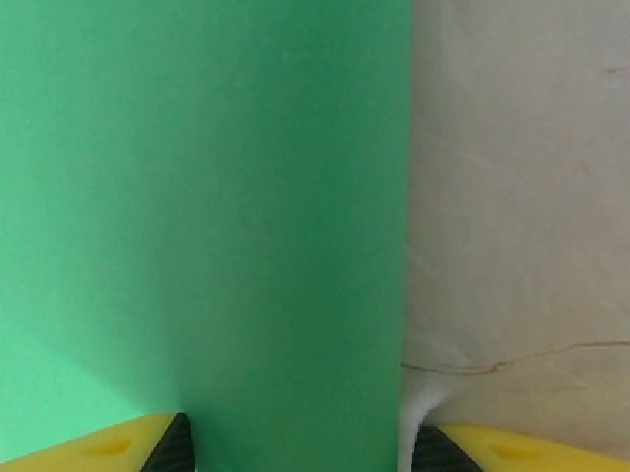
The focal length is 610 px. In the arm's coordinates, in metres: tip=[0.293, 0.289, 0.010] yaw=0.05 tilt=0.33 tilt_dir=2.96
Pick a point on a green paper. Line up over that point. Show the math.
Green paper: at (144, 122)
Going straight down, the gripper lands at: (314, 445)
Gap right in the picture ≈ -0.023 m
Gap up in the picture ≈ 0.049 m
Picture right, in the arm's axes = (cos(yaw), sin(yaw)) = (cos(0.05), sin(0.05)) = (0.999, 0.050)
Picture up, in the arm's axes = (-sin(yaw), cos(yaw)) = (-0.050, 0.999)
Move = gap right × picture right + gap up × picture up = -0.023 × (0.999, 0.050) + 0.049 × (-0.050, 0.999) = (-0.025, 0.048) m
Target = tip + move = (0.293, 0.289) + (-0.025, 0.048) = (0.268, 0.337) m
Distance to move = √((-0.025)² + 0.048²) = 0.054 m
Lined up to begin with (within 0.02 m)? 0.054 ≥ 0.02, so no
